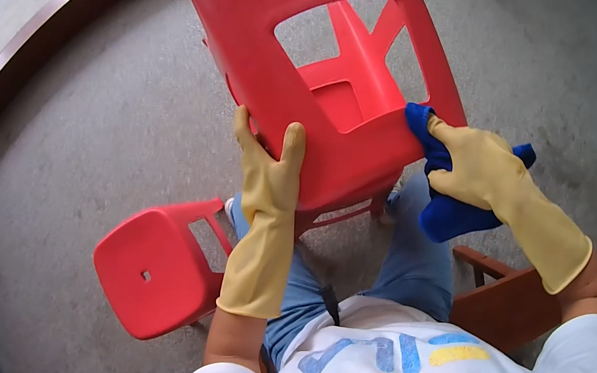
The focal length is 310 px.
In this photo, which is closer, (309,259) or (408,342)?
(408,342)

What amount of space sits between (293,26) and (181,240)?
1.08 metres

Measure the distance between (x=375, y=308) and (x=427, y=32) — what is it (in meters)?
0.44

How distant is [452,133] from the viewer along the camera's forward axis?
315 millimetres

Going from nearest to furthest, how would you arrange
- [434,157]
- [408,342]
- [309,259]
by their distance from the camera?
1. [408,342]
2. [434,157]
3. [309,259]

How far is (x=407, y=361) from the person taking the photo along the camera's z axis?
9.49 inches

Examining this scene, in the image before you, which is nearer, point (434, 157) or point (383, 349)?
point (383, 349)

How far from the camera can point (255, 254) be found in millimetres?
365

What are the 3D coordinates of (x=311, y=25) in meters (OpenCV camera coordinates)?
(0.047, -0.741, 1.295)

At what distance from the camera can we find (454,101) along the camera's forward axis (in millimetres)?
391

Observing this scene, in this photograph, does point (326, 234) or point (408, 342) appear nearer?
point (408, 342)

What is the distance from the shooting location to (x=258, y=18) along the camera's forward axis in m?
0.35

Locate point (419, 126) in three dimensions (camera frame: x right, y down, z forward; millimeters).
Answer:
(144, -73, 349)

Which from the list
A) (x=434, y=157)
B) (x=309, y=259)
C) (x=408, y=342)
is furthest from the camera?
(x=309, y=259)

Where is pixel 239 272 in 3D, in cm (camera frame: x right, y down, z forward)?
(-7.2, 10.3, 36.3)

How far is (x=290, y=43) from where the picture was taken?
50.16 inches

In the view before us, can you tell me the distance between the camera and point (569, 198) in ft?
3.96

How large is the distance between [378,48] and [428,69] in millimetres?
305

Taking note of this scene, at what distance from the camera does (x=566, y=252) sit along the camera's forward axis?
23.5 cm

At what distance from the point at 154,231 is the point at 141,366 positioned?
2.863 feet

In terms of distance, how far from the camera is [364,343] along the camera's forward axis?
278mm

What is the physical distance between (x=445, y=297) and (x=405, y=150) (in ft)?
1.25

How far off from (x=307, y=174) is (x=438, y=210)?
0.17 m
